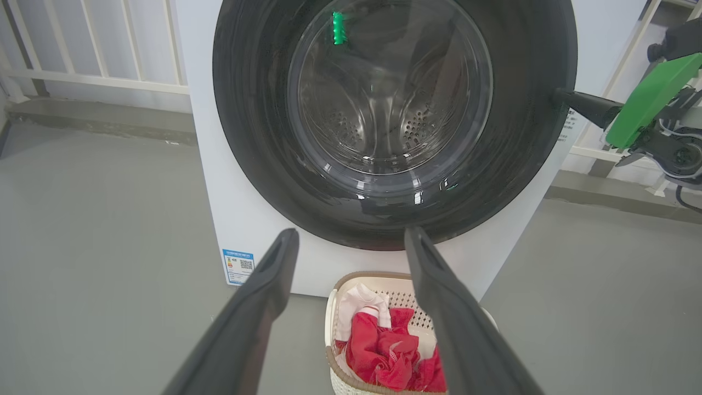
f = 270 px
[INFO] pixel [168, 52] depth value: 117.9 cm
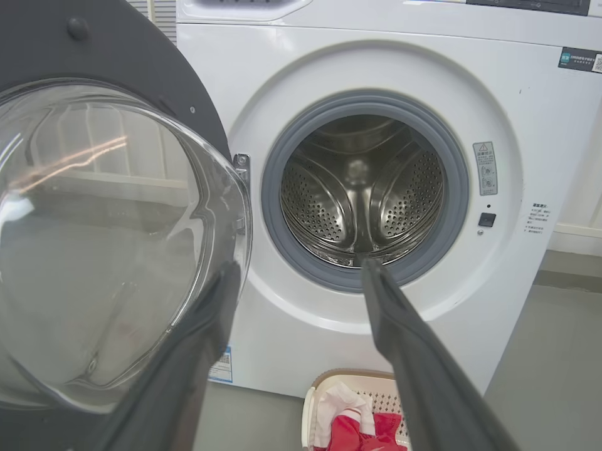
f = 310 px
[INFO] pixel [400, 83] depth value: 44.9 cm
